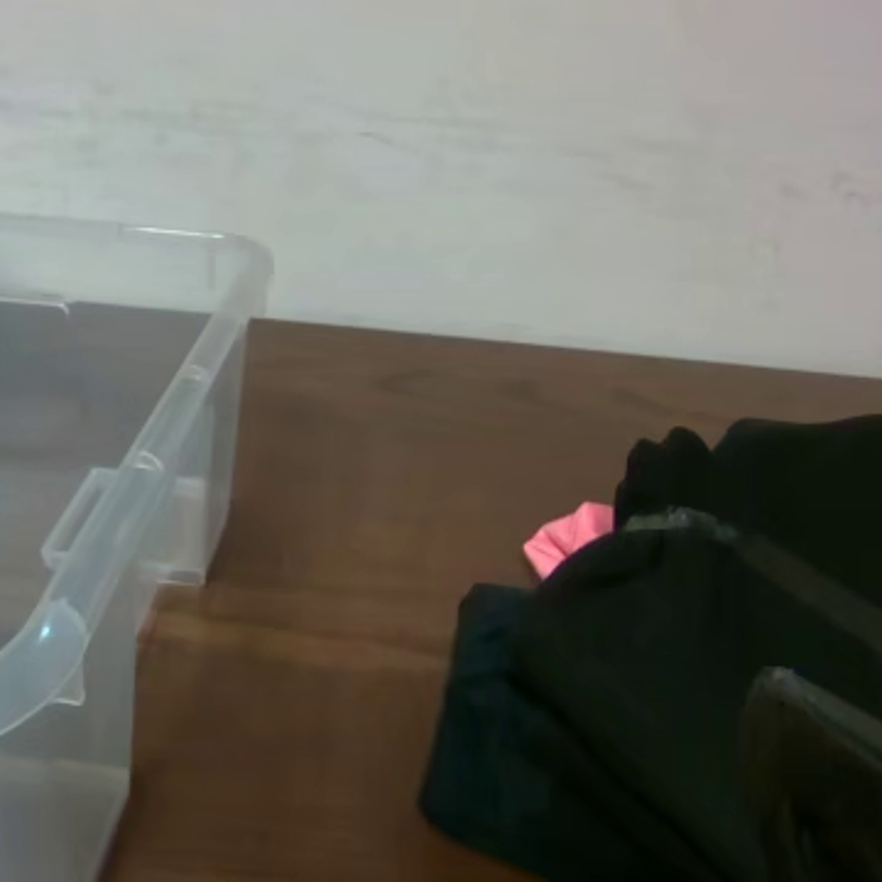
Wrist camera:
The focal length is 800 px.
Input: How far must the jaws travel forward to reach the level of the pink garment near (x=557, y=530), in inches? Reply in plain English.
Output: In the gripper's forward direction, the gap from the tips to the pink garment near (x=557, y=530) measures 9.5 in.
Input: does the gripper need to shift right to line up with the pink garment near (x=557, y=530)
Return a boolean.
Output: True
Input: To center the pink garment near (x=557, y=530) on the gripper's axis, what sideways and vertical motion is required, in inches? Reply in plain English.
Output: In the tool frame, pointing the fingers straight at the pink garment near (x=557, y=530) calls for a shift of 3.7 in to the right and 4.7 in down.
